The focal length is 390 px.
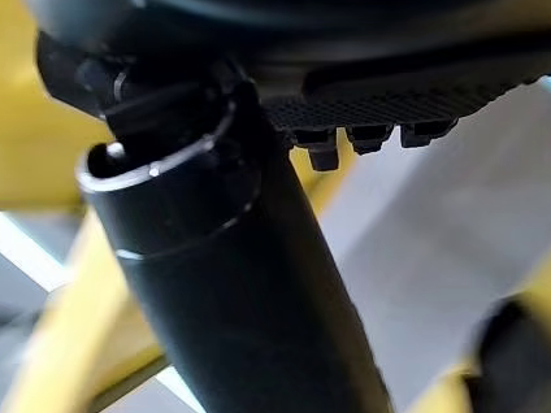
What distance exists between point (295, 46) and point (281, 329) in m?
0.04

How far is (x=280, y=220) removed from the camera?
0.212ft

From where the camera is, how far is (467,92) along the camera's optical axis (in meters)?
0.06

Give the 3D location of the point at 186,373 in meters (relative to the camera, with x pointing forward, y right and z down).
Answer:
(0.072, -0.016, 0.030)

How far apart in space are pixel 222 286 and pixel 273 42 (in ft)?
0.12

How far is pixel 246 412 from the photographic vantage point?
0.07m

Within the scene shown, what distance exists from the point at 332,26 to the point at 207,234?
3.4 cm

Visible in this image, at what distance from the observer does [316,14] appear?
0.05 metres

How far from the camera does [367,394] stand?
0.245 ft

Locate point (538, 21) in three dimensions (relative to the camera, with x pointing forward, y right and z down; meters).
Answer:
(0.050, 0.035, -0.025)

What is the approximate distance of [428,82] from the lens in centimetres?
6.1

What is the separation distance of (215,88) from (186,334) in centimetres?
4.1

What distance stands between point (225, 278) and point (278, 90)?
3.1cm

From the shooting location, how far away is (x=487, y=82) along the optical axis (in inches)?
2.40

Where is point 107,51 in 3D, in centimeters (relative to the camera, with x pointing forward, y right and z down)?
(6.0, -2.3, -2.2)

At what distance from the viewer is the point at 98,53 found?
61 millimetres

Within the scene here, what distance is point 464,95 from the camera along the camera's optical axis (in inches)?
2.58
